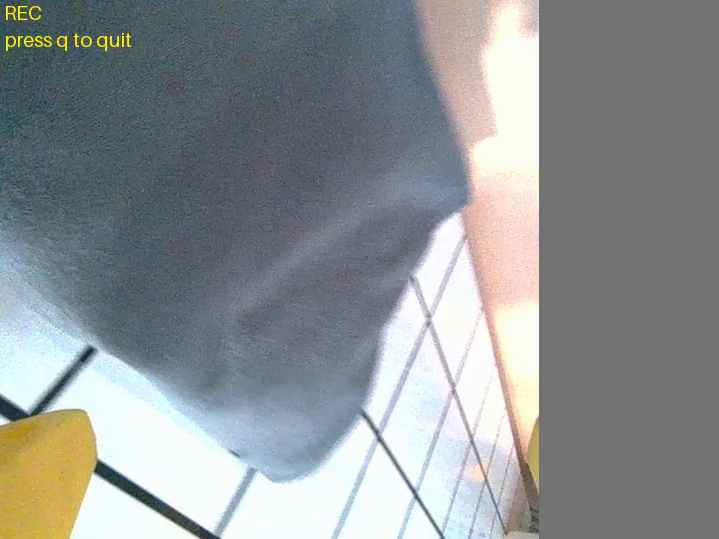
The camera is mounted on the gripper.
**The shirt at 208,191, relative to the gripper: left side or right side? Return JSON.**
{"result": "left"}

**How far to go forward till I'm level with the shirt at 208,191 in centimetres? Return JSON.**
{"result_cm": 5.7}

